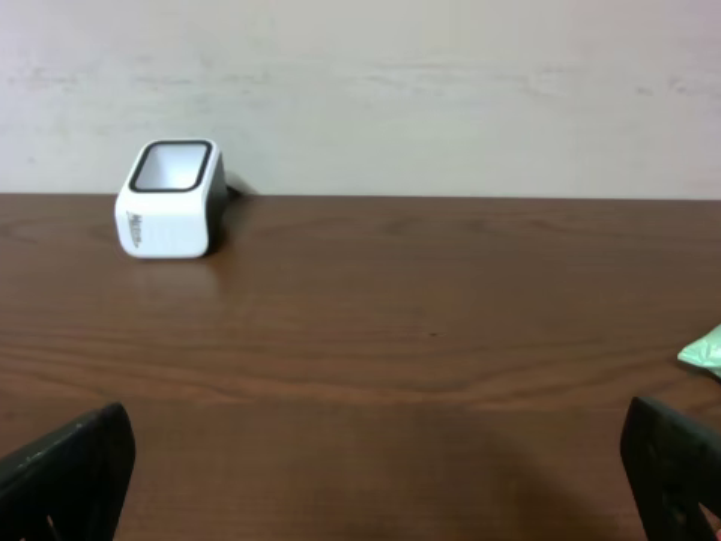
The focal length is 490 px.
Prompt: Work out how far point (74, 151) is from the camera's viewpoint. Measure in centimeters. No need to be exact.
Response: 61

Prompt: At what distance from the camera does point (296, 126) appear? Measure in centimeters. No need to be exact.
Response: 57

Prompt: Which is the closer of the two, point (443, 113) or point (48, 343)?
Response: point (48, 343)

Prompt: Say the depth of point (227, 232). Measure in centimeters. No need to be exact.
Response: 54

